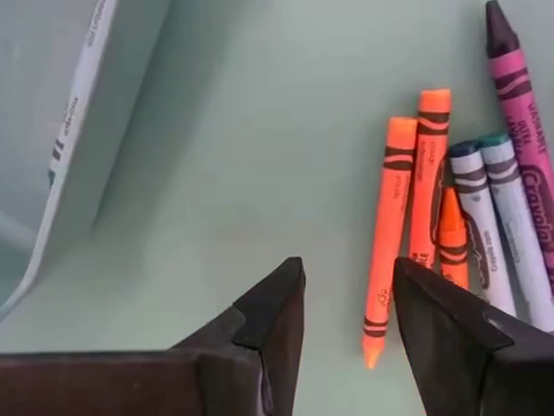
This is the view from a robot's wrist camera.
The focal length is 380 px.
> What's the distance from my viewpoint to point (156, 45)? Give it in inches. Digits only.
4.7
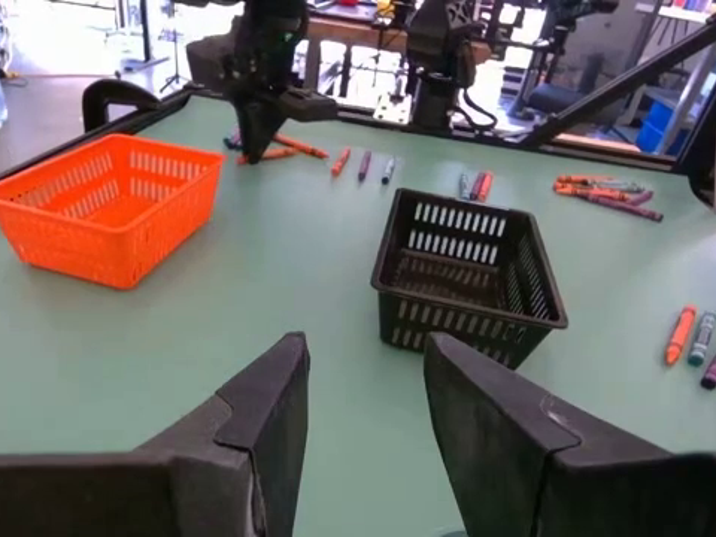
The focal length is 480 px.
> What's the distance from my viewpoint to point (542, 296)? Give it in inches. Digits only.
13.1
